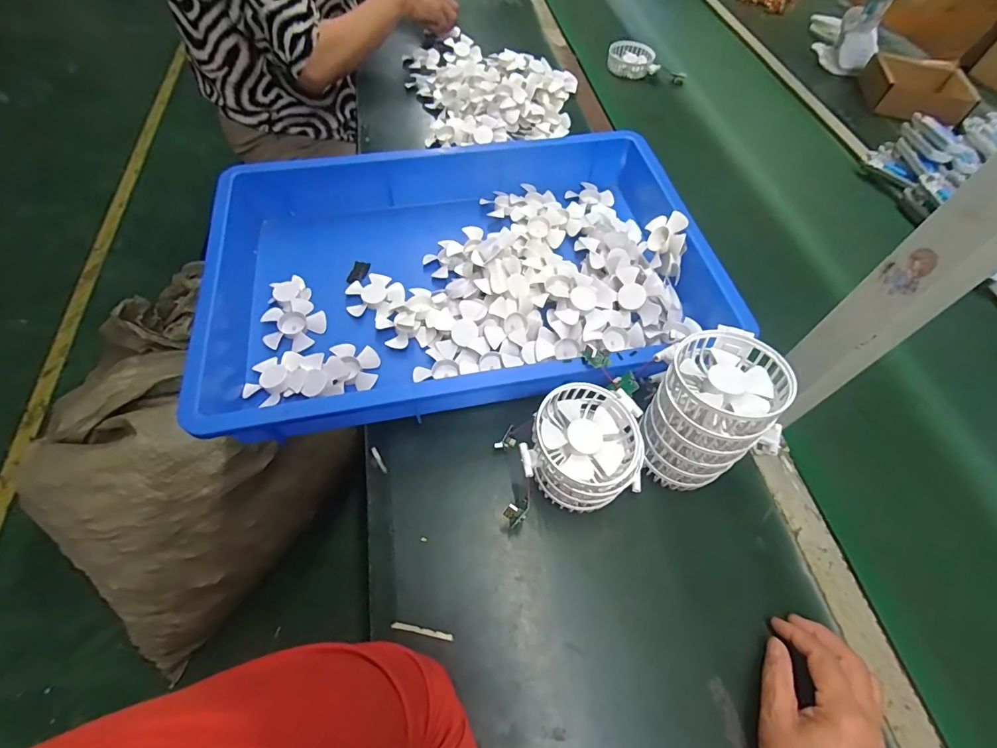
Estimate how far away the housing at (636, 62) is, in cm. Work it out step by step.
Endpoints: (607, 65), (660, 65)
Actual span: about 10.4 cm
Span in the image = 660 - 607 = 53 px
Focal length: about 440 px
Distance = focal length * actual span / span in the image = 440 * 10.4 / 53 = 86.3 cm
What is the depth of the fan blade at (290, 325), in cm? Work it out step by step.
Endpoints: (261, 320), (326, 320)
Actual span: about 7.8 cm
Span in the image = 326 - 261 = 65 px
Distance = focal length * actual span / span in the image = 440 * 7.8 / 65 = 52.8 cm
